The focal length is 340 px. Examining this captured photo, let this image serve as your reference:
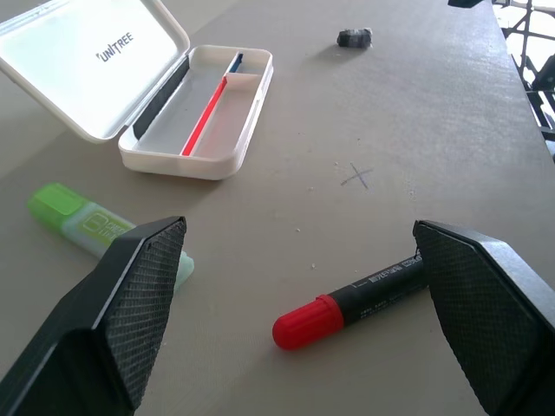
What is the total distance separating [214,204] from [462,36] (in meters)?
0.410

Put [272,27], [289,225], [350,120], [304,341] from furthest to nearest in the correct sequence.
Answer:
[272,27], [350,120], [289,225], [304,341]

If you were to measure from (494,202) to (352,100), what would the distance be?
0.148m

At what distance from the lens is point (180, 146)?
25.9 cm

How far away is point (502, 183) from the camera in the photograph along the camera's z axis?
240 mm

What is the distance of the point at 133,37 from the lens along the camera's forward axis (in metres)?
0.280

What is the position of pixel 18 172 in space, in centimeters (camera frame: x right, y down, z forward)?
(-18.1, -2.6, 23.5)

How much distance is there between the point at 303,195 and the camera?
0.227 metres

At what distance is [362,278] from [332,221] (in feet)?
0.155

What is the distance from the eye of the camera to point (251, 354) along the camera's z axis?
0.522 feet

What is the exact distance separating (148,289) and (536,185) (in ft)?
0.890

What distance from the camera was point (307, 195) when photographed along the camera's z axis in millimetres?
228

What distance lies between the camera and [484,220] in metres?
0.215

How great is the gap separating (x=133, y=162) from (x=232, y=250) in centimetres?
9.4

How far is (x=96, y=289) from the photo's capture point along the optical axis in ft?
0.200

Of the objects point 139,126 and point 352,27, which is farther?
point 352,27

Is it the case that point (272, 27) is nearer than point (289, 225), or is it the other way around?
point (289, 225)

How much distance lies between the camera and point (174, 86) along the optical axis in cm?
31.1

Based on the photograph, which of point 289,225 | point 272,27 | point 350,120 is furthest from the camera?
point 272,27

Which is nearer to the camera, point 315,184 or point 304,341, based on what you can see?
point 304,341

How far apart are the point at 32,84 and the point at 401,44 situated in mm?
380

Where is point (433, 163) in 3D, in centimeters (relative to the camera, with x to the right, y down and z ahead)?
(11.5, -3.4, 25.2)

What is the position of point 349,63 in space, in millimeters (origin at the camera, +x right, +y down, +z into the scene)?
(76, -156, 364)
